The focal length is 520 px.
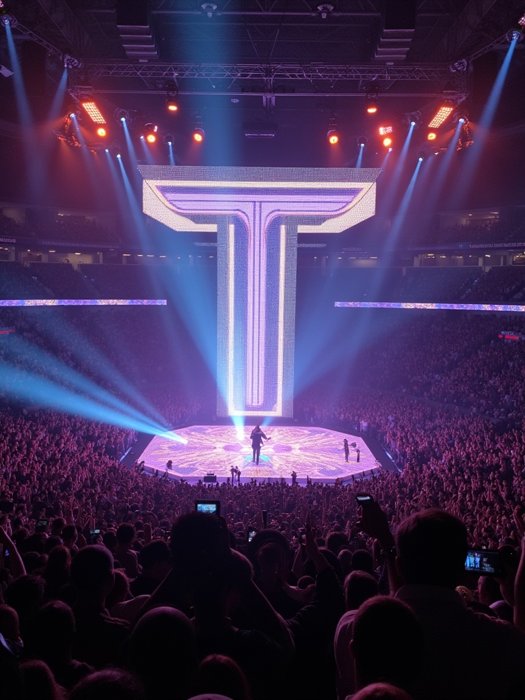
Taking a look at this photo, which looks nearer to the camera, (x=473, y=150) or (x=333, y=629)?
(x=333, y=629)

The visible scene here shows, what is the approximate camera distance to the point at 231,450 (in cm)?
2167

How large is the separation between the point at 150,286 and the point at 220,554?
123ft

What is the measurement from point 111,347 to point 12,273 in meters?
7.16

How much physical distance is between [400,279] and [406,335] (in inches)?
246

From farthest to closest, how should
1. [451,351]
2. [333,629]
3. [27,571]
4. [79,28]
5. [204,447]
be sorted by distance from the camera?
[451,351] > [204,447] > [79,28] > [27,571] > [333,629]

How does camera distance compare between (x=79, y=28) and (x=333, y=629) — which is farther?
(x=79, y=28)

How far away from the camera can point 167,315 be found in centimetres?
3844

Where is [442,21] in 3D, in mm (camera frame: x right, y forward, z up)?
(5736, 16469, 10460)

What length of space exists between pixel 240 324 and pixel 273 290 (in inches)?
79.9

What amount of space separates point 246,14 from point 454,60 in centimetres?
604

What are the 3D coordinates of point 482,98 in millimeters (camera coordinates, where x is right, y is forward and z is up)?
(6507, 15312, 7459)

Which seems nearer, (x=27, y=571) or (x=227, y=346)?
(x=27, y=571)

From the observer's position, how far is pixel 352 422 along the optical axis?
25.7 metres

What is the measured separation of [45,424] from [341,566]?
17.6 meters

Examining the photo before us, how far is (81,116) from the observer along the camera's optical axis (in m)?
16.9

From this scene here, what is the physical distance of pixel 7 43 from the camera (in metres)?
21.3

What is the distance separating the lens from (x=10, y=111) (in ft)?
102

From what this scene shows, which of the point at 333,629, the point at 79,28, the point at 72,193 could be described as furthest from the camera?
the point at 72,193

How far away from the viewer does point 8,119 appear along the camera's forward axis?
3086 centimetres

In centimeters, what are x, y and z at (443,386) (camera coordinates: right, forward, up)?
(955, 2733, -193)

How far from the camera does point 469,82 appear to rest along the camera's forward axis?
21.3m

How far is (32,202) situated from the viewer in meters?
33.3
